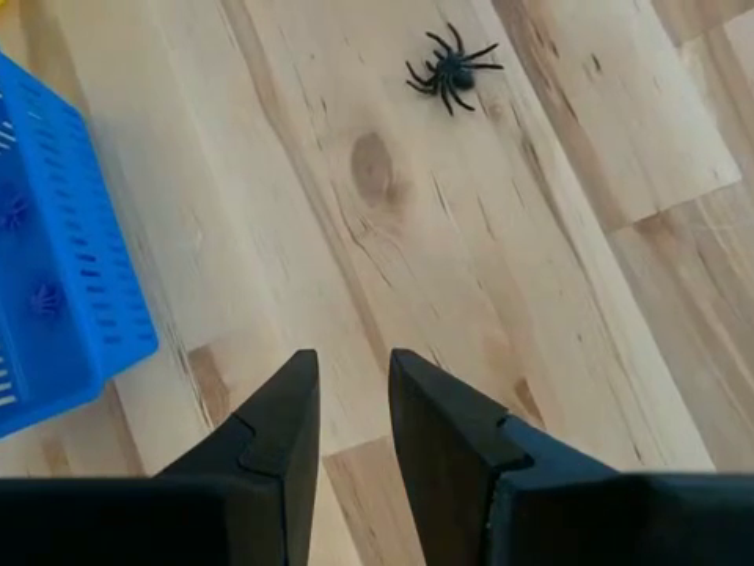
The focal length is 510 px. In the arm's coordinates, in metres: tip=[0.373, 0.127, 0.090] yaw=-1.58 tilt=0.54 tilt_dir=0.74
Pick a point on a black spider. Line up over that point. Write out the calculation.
Black spider: pixel (453, 71)
Where the gripper would land: (431, 336)
Gap right in the picture: about 0.010 m
Gap up in the picture: about 0.102 m
Picture right, in the arm's axes = (cos(yaw), sin(yaw)) = (cos(-1.58), sin(-1.58)) = (-0.009, -1.000)
Picture up, in the arm's axes = (-sin(yaw), cos(yaw)) = (1.000, -0.009)
Move = gap right * picture right + gap up * picture up = 0.010 * (-0.009, -1.000) + 0.102 * (1.000, -0.009) = (0.102, -0.011) m
Goal = tip + move = (0.373, 0.127) + (0.102, -0.011) = (0.475, 0.116) m
Distance to move = sqrt(0.102^2 + (-0.011)^2) = 0.103 m
Lined up to begin with (within 0.02 m)? 0.103 >= 0.02, so no
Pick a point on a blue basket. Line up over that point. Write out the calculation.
Blue basket: pixel (7, 316)
Where the gripper would land: (431, 336)
Gap right in the picture: about -0.219 m
Gap up in the picture: about 0.004 m
Picture right, in the arm's axes = (cos(yaw), sin(yaw)) = (cos(-1.58), sin(-1.58)) = (-0.009, -1.000)
Picture up, in the arm's axes = (-sin(yaw), cos(yaw)) = (1.000, -0.009)
Move = gap right * picture right + gap up * picture up = -0.219 * (-0.009, -1.000) + 0.004 * (1.000, -0.009) = (0.006, 0.219) m
Goal = tip + move = (0.373, 0.127) + (0.006, 0.219) = (0.379, 0.346) m
Distance to move = sqrt(0.006^2 + 0.219^2) = 0.219 m
Lined up to begin with (within 0.02 m)? 0.219 >= 0.02, so no
